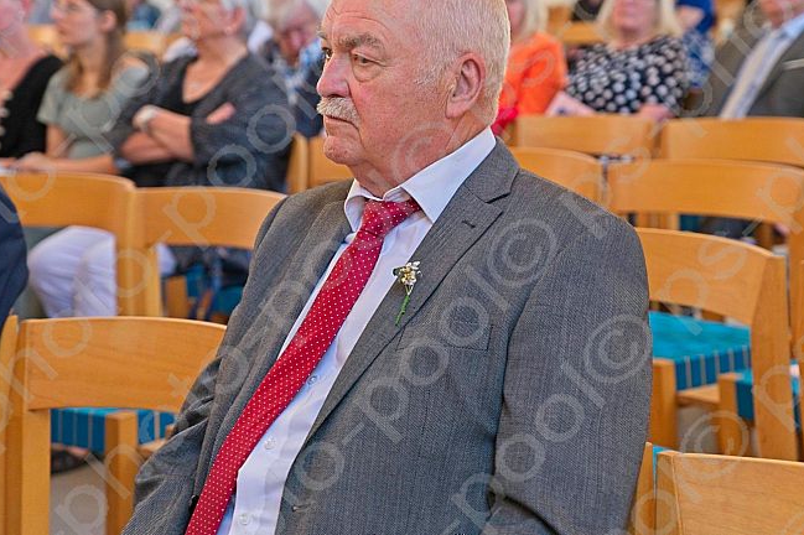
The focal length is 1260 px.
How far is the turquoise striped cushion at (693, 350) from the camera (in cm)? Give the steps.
Endpoints: (652, 350), (750, 350)
Real size: about 19.7 cm
Size in pixels = 750 - 652 = 98 px
Distance = focal length * real size / size in pixels = 1260 * 19.7 / 98 = 253.3 cm
